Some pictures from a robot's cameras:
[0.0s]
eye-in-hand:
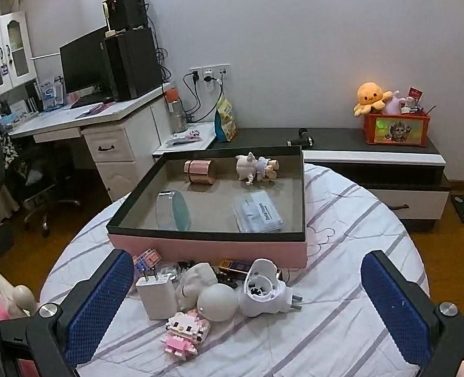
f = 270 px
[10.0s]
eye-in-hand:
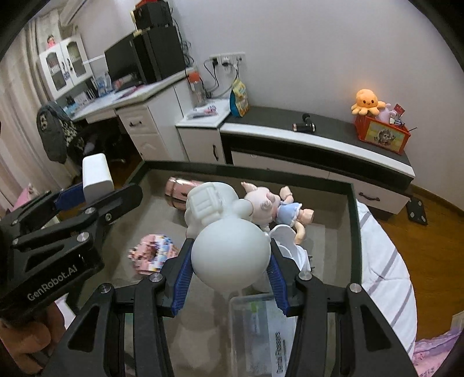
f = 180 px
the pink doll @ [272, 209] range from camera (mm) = 177
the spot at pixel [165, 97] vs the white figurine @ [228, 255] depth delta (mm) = 804
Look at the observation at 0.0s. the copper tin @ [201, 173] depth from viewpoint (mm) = 508
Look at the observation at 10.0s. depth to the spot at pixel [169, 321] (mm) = 152
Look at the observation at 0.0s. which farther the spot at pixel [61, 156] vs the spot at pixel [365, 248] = spot at pixel [61, 156]
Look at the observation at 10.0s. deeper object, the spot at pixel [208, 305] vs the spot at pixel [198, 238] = spot at pixel [208, 305]
